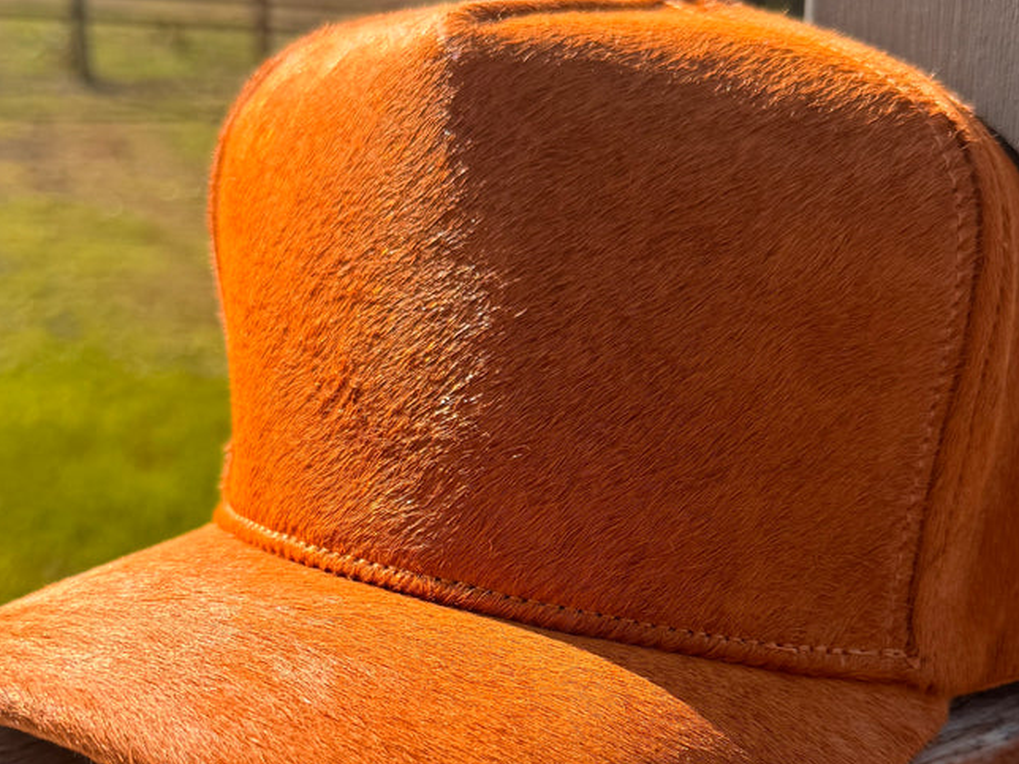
The orange cowhide cap is less than 20 centimetres from camera, true? Return a boolean.
false
I want to know how far the cap brim is from the camera.
31.5 centimetres
What's the depth to pixel column 711, row 744?
33.0 centimetres
Would you say pixel column 503, row 89 sits under 70 centimetres away from the camera? Return a boolean.
true
Pixel column 90, row 725 is how far from the camera?
31.7 centimetres
What's the distance from my viewpoint to pixel column 401, row 698?
32.4 centimetres
